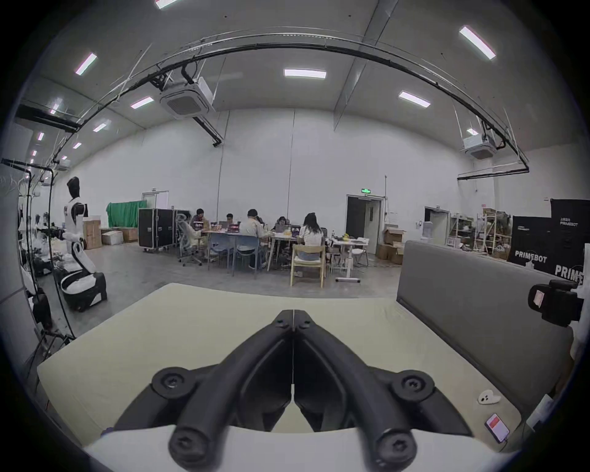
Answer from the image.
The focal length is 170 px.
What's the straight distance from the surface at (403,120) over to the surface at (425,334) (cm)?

Estimated: 781.6 centimeters.

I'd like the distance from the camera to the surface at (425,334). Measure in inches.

Maybe 28.9 inches.

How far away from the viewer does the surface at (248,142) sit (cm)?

Maybe 565.3 centimeters.

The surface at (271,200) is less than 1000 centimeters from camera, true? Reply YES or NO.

YES

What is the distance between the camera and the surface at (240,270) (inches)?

It's about 138.5 inches away.

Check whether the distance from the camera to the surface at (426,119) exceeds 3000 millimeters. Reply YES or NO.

YES

